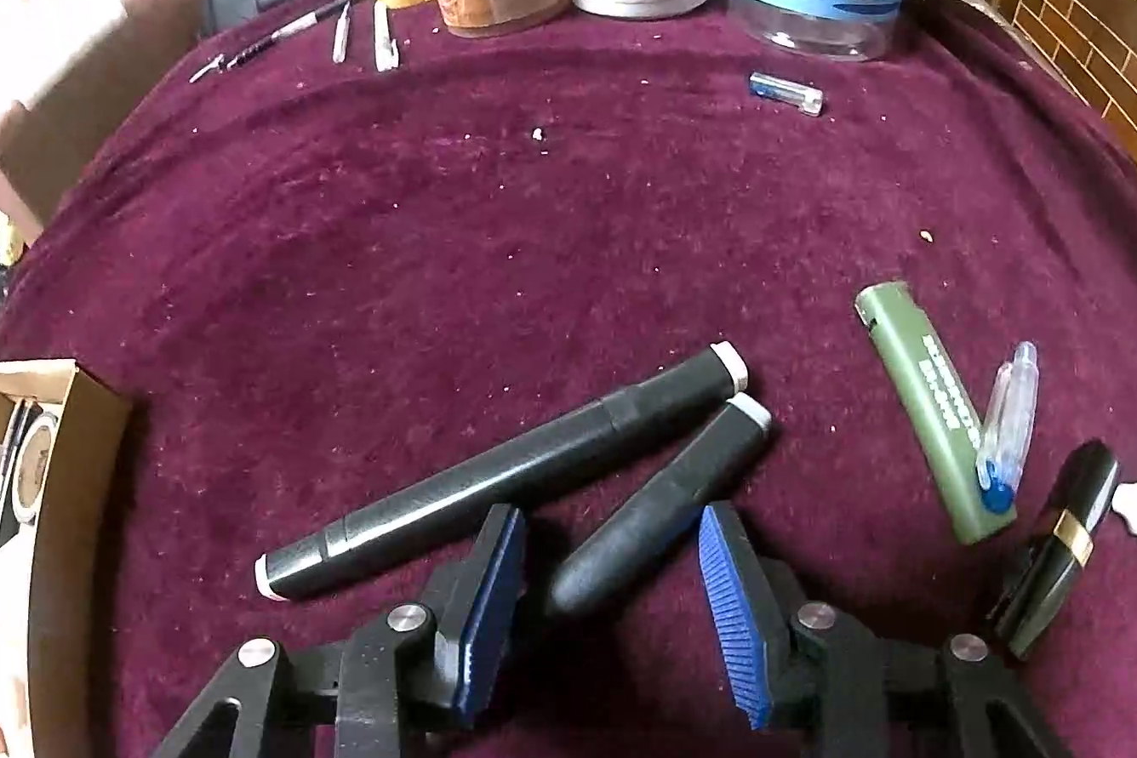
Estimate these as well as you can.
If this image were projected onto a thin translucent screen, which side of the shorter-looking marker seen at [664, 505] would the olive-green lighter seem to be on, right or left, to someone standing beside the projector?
Right
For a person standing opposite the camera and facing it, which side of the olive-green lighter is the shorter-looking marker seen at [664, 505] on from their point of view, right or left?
Right
